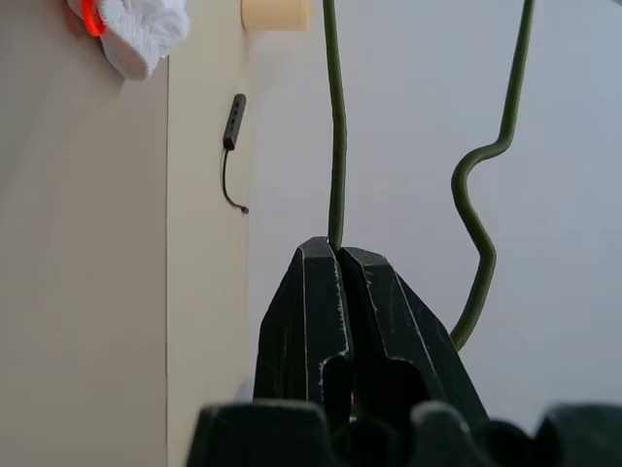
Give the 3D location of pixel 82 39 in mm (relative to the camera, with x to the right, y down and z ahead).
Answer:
(-140, -121, 237)

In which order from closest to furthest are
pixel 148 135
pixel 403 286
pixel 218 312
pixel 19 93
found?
1. pixel 403 286
2. pixel 19 93
3. pixel 148 135
4. pixel 218 312

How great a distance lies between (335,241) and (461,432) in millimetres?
47

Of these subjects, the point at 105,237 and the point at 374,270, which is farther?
the point at 105,237

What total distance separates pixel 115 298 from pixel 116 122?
129 millimetres

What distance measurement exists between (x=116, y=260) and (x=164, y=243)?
74 mm

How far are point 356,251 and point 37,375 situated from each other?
22.2 cm

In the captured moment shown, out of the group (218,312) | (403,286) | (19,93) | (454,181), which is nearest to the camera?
(403,286)

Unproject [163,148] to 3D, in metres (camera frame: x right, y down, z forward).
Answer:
(-0.130, -0.077, 0.349)

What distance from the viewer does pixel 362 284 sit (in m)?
0.07

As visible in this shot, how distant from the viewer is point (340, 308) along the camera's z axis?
0.07 metres

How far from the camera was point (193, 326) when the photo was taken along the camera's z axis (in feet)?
1.38

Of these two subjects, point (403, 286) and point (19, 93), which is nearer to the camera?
point (403, 286)

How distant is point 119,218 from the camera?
28.5 cm

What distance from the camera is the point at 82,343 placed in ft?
0.81

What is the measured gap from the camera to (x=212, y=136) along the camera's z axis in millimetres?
479

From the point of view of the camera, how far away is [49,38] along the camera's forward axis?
213 millimetres

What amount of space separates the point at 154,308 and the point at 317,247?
298mm

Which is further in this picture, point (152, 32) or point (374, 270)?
point (152, 32)

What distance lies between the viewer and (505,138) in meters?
0.11

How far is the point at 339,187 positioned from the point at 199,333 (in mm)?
387

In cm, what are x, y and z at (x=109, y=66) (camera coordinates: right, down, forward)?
(-13.7, -11.6, 26.4)

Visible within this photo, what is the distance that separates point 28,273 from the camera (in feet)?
0.68
